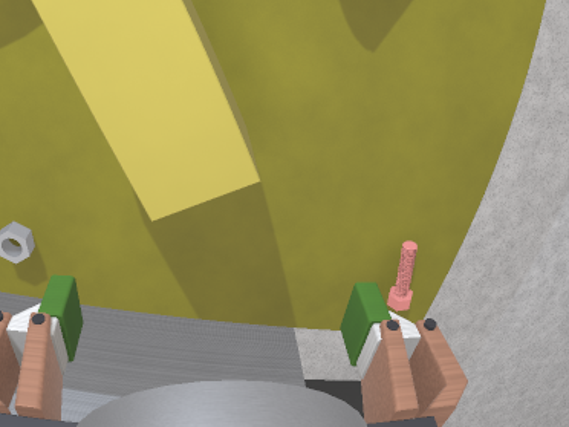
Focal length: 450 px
Measured from the camera, the block seen at <139, 55> is 172 millimeters away.
Measured from the camera, the nut seen at <11, 248> is 288 millimeters away.
Measured from the camera, the bolt seen at <403, 279> is 346 millimeters away.
Measured from the camera, the spot at <113, 279> is 322 millimeters away.
Measured from the camera, the spot at <416, 181> is 319 millimeters away.
Measured from the camera, the spot at <305, 195> is 310 millimeters away.
